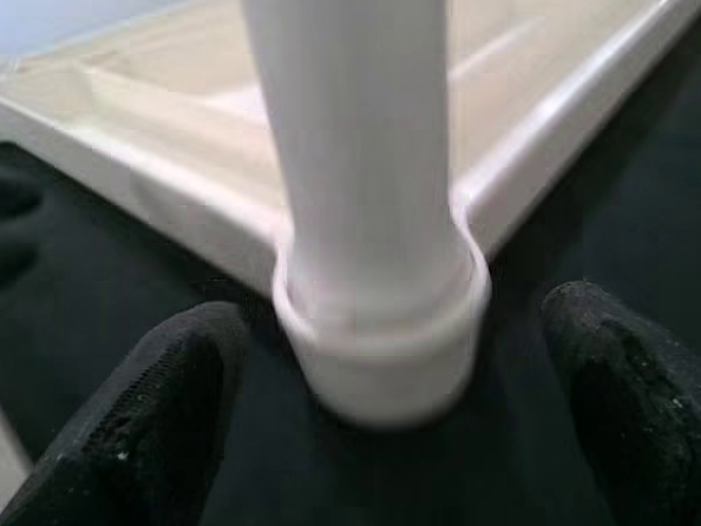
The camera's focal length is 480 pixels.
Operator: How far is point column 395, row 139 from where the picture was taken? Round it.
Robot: 3in
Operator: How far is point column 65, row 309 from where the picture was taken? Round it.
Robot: 7in
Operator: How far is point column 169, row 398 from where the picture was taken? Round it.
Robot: 3in
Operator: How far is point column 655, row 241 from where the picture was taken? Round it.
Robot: 6in
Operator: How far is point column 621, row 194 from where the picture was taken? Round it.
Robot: 7in
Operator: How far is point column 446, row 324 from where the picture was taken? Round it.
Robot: 4in
